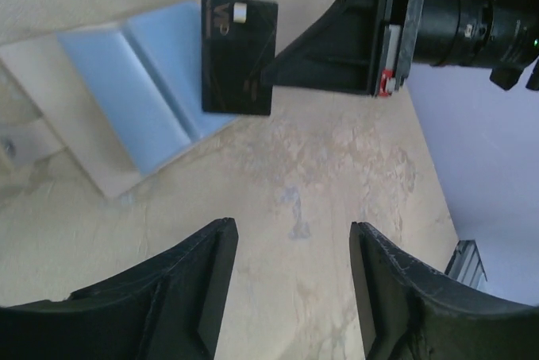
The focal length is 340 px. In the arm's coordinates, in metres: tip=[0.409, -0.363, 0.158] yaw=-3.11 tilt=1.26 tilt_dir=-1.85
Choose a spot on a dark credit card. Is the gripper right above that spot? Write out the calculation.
Dark credit card: at (238, 18)
Spot straight below the gripper: (159, 246)
Error right in the image ≈ 0.005 m
Error up in the image ≈ 0.155 m
Image right, in the arm's axes = (cos(yaw), sin(yaw)) = (cos(-3.11), sin(-3.11)) = (-1.000, -0.032)
Image up, in the arm's axes = (-sin(yaw), cos(yaw)) = (0.032, -1.000)
Move = error right * image right + error up * image up = 0.005 * (-1.000, -0.032) + 0.155 * (0.032, -1.000) = (0.000, -0.155) m
Goal = tip + move = (0.409, -0.363) + (0.000, -0.155) = (0.409, -0.518) m
Distance to move = sqrt(0.000^2 + (-0.155)^2) = 0.155 m
Lined up (within 0.02 m)? 0.155 >= 0.02, so no
